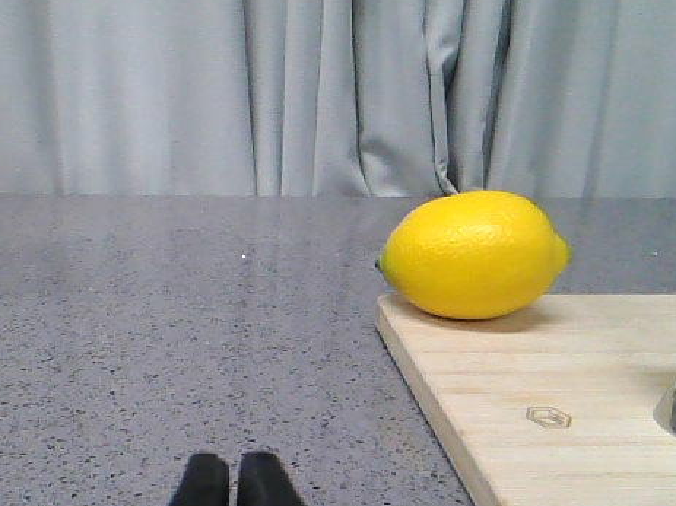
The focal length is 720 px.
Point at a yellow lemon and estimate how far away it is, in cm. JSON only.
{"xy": [475, 254], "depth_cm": 34.7}
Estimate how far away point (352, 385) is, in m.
0.35
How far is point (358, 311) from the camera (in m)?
0.44
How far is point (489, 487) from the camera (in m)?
0.25
